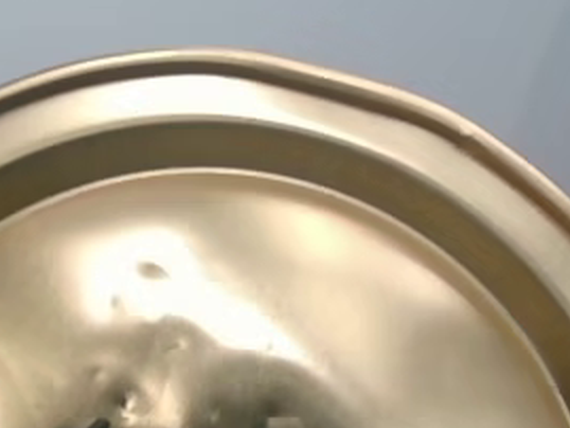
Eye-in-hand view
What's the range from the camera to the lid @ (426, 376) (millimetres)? About 138 mm.
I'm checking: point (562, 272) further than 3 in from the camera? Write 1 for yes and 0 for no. 1
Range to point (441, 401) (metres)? About 0.137 m.
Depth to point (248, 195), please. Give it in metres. About 0.144 m.
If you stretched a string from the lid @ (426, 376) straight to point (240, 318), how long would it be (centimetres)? About 3.3 cm.
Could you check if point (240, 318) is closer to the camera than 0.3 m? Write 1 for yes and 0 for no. 1
